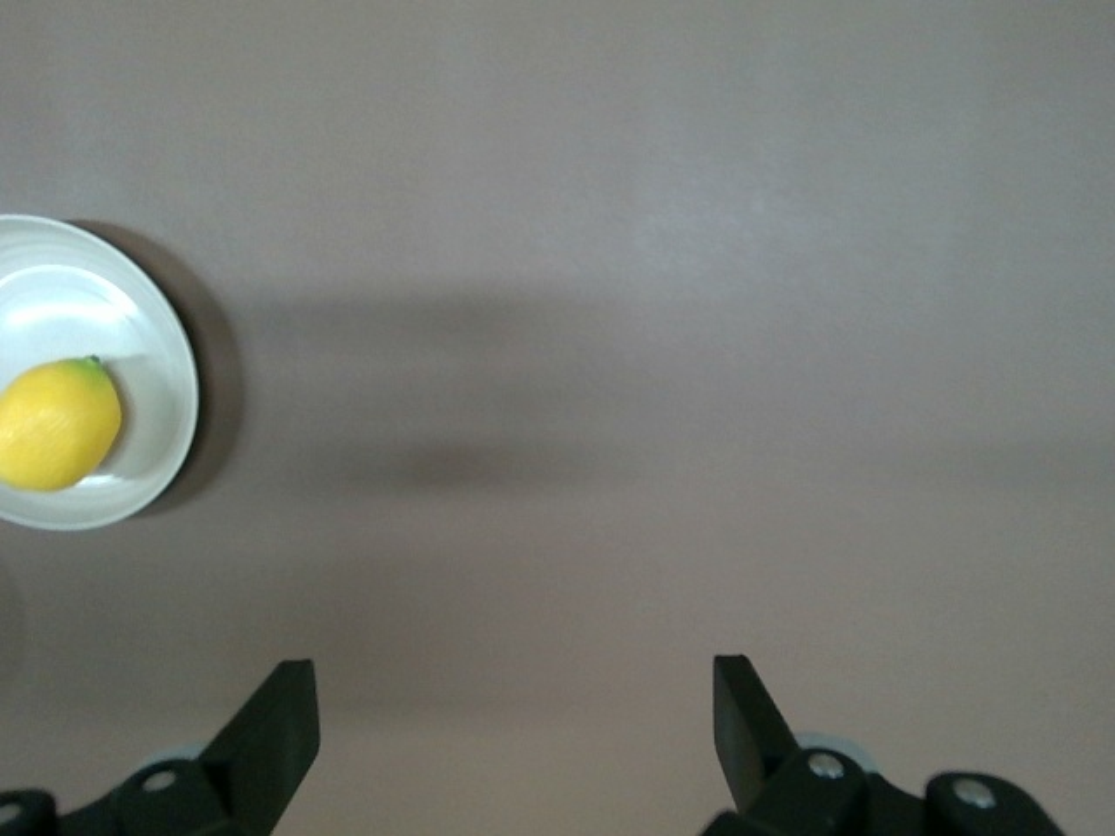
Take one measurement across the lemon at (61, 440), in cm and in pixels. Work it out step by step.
Real size ≈ 7.7 cm
Opposite edges: (61, 361), (61, 488)
Size in pixels = 488 - 361 = 127 px
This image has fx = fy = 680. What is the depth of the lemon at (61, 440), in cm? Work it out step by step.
Depth = focal length * real size / size in pixels = 680 * 7.7 / 127 = 41.2 cm
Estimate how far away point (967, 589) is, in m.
0.45
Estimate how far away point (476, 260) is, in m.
0.42
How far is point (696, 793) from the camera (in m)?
0.49
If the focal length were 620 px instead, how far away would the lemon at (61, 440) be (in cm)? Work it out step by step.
Depth = focal length * real size / size in pixels = 620 * 7.7 / 127 = 37.6 cm
